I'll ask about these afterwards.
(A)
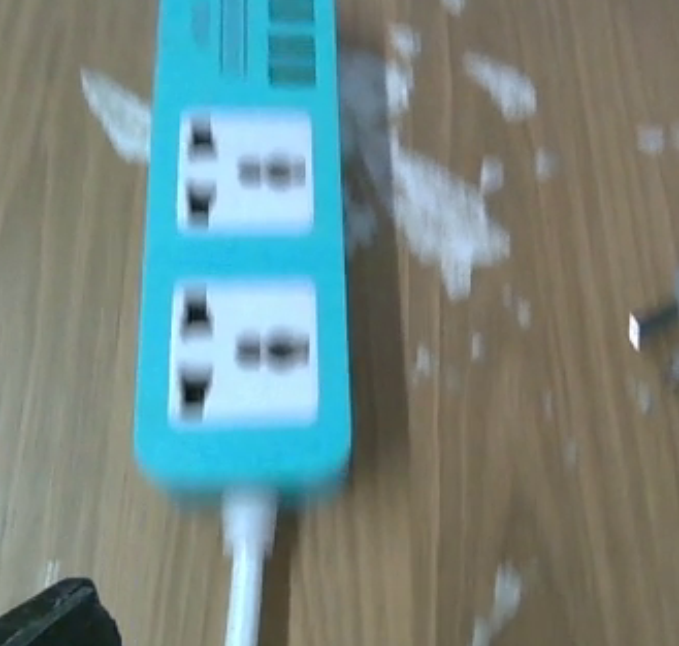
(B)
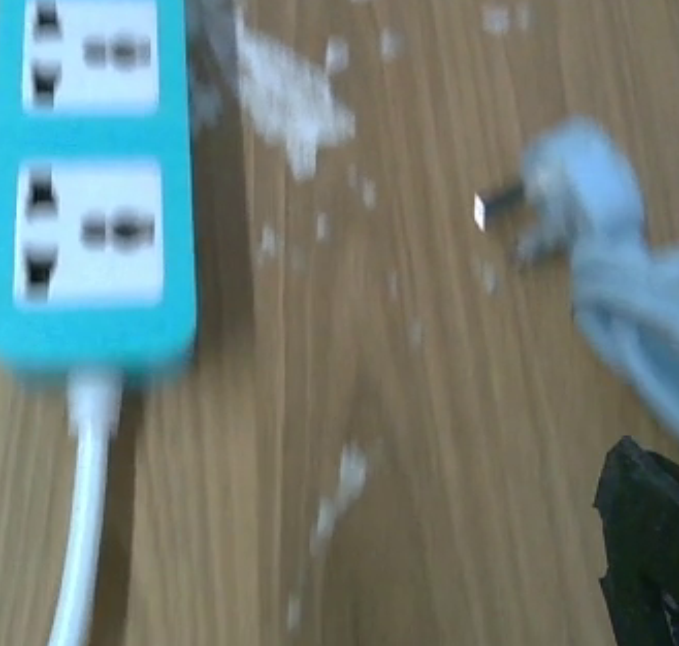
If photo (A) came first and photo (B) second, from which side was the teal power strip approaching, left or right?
right

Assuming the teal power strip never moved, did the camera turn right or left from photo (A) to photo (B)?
right

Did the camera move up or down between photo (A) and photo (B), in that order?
down

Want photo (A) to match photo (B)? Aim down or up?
down

